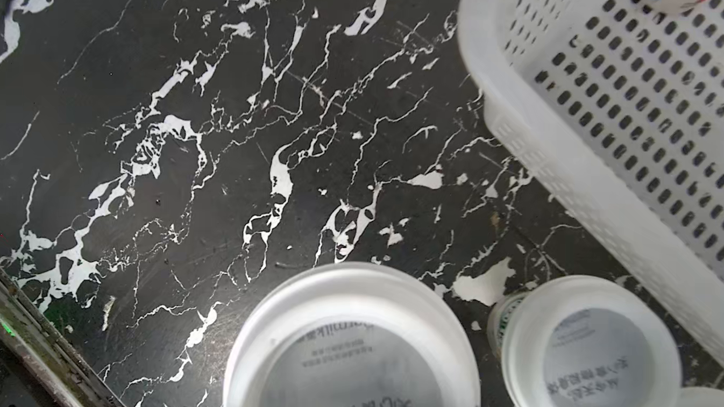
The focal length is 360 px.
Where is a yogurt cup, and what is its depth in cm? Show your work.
Pixel: (584, 348)
Endpoints: (508, 393), (671, 336)
Apparent size = √((671 - 508)² + (393 - 336)²) = 173 px
Physical size ≈ 7.3 cm
Depth = focal length × physical size / apparent size = 360 × 7.3 / 173 = 15.2 cm
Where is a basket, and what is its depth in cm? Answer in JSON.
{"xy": [698, 129], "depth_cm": 23.8}
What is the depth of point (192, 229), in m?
0.25
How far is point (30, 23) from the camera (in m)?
0.26
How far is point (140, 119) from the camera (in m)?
0.25
